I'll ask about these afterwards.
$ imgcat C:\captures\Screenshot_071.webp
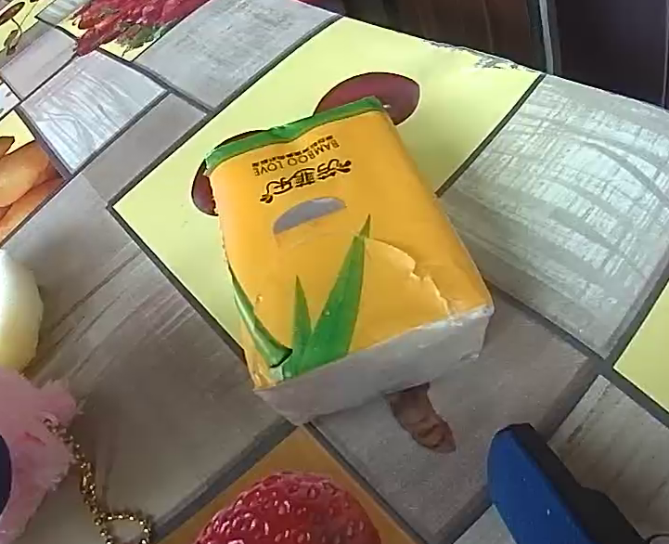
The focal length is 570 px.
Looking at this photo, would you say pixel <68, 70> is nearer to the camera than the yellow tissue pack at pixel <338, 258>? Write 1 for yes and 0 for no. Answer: 0
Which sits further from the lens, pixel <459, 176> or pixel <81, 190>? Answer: Pixel <81, 190>
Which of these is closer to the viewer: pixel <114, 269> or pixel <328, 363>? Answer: Pixel <328, 363>
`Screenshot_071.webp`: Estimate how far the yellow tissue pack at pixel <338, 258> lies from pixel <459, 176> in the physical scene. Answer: 5.8 cm
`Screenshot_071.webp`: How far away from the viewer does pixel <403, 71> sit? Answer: 19.4 cm
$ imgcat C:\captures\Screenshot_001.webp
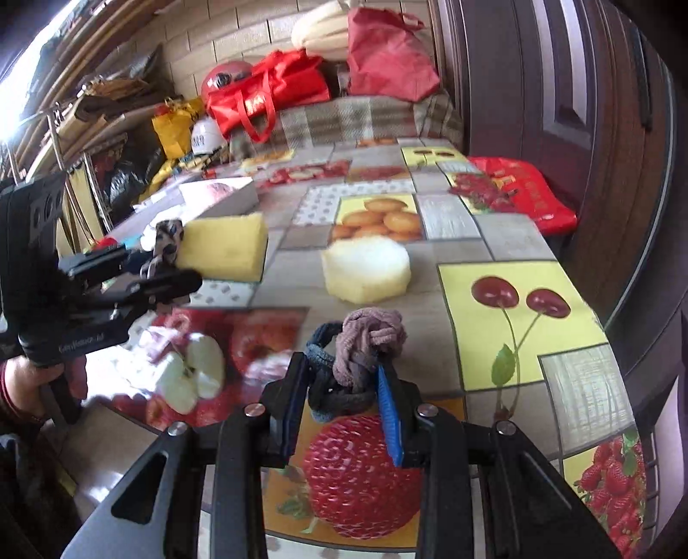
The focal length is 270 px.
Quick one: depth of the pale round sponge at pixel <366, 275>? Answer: 18.5 cm
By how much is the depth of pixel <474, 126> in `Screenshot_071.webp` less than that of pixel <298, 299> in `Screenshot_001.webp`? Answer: 4.3 cm
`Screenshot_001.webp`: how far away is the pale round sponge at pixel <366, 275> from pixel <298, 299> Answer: 5.9 cm
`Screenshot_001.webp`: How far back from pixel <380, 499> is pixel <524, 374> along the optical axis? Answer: 2.8 cm
